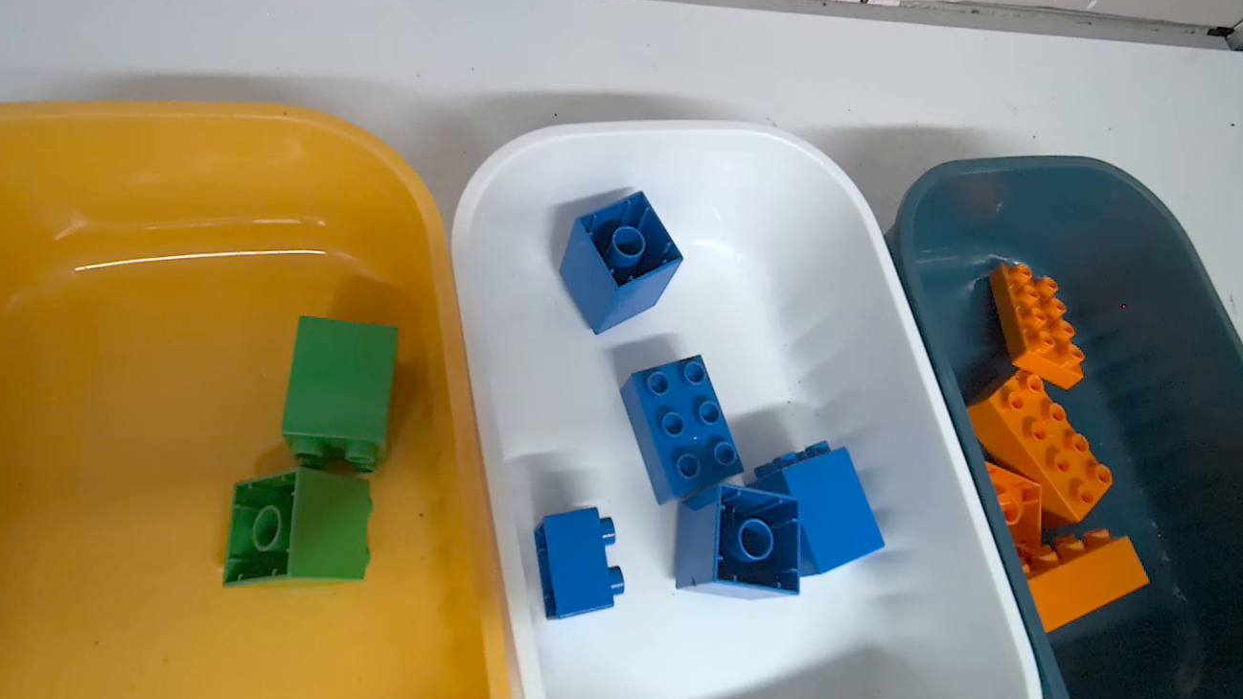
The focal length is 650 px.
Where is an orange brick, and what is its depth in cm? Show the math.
Location: (1038, 335)
Endpoints: (1013, 266), (1060, 387)
Span in the image = √((1060 - 1013)² + (387 - 266)²) = 130 px
Real span ≈ 6.4 cm
Depth = focal length · real span / span in the image = 650 · 6.4 / 130 = 32.0 cm
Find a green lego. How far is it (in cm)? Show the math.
Location: (335, 418)
Endpoints: (288, 388), (389, 400)
Span in the image = √((389 - 288)² + (400 - 388)²) = 102 px
Real span ≈ 3.1 cm
Depth = focal length · real span / span in the image = 650 · 3.1 / 102 = 19.8 cm
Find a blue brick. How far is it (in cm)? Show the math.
Location: (623, 259)
Endpoints: (568, 286), (668, 236)
Span in the image = √((668 - 568)² + (286 - 236)²) = 112 px
Real span ≈ 4.5 cm
Depth = focal length · real span / span in the image = 650 · 4.5 / 112 = 26.1 cm
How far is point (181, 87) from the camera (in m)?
0.269
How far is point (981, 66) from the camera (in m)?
0.406
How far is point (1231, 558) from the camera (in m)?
0.290
